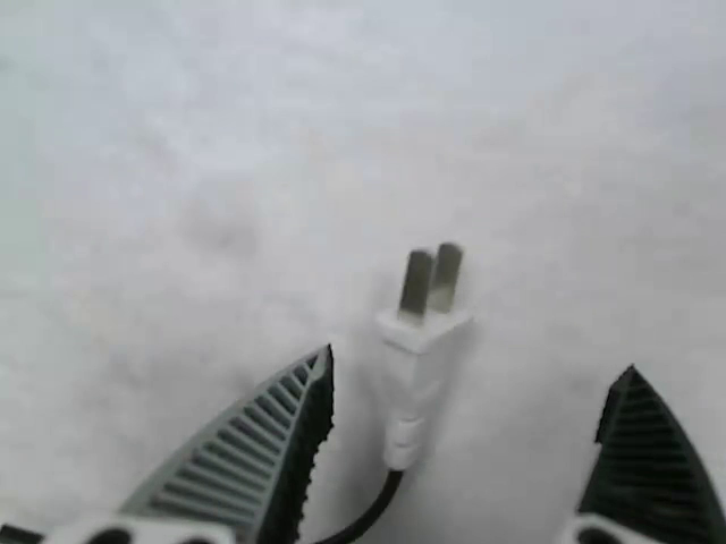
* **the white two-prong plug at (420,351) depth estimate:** 13.0 centimeters.
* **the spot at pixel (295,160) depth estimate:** 13.6 centimeters.
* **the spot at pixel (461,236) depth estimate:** 13.5 centimeters.
